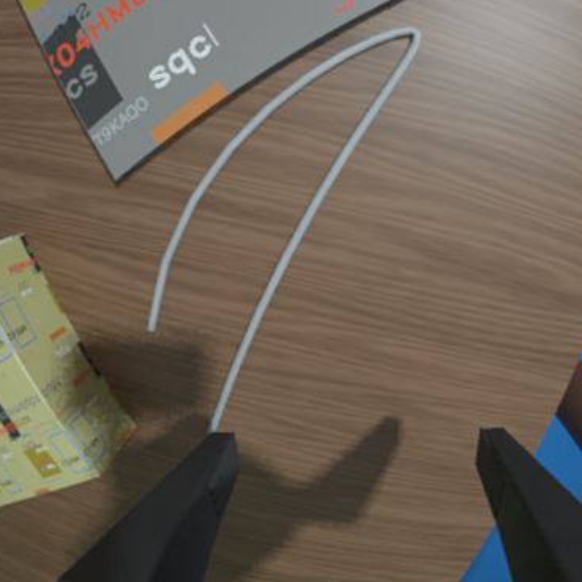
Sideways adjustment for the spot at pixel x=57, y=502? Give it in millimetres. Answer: left 194
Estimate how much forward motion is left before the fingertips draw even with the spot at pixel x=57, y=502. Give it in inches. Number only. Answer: 2.3
